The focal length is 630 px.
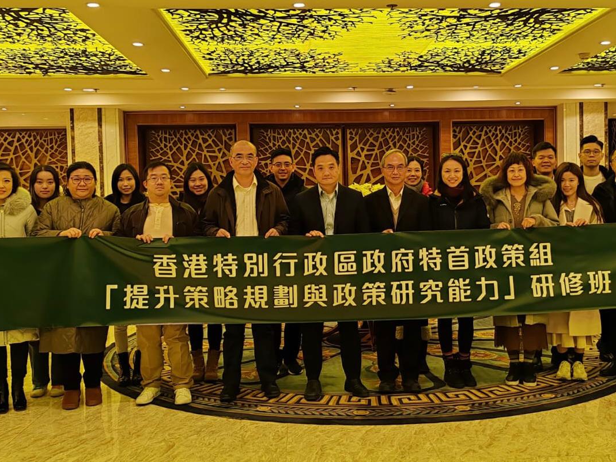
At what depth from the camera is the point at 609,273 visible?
338cm

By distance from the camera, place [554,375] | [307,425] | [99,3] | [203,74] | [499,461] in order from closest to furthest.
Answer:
[499,461] → [307,425] → [554,375] → [99,3] → [203,74]

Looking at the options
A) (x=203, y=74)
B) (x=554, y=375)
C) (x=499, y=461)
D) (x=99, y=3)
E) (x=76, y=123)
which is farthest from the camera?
(x=76, y=123)

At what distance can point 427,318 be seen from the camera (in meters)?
3.42

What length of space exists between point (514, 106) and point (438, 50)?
11.0 ft

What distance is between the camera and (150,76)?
7.28 meters

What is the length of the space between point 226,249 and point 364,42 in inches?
139

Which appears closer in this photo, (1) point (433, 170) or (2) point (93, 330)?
(2) point (93, 330)

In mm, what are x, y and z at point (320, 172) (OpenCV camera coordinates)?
(71, -317, 3436)

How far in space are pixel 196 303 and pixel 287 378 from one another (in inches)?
34.8

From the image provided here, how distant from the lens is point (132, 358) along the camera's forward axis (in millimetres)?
4426

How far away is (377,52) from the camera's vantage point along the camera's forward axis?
6632 millimetres

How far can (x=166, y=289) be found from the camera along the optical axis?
11.3 ft

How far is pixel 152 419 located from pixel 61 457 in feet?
1.69

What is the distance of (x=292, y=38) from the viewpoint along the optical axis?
237 inches

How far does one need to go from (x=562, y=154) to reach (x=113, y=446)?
27.1 ft

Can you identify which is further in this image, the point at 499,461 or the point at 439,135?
the point at 439,135

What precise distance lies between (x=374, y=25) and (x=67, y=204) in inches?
128

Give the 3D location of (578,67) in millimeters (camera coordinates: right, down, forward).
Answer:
(3213, -1940, 7314)

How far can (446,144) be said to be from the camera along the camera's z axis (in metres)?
9.68

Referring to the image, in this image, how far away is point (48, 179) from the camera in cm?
386

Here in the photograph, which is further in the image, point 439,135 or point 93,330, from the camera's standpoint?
point 439,135

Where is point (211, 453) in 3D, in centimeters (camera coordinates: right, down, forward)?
(-42, 98, 283)
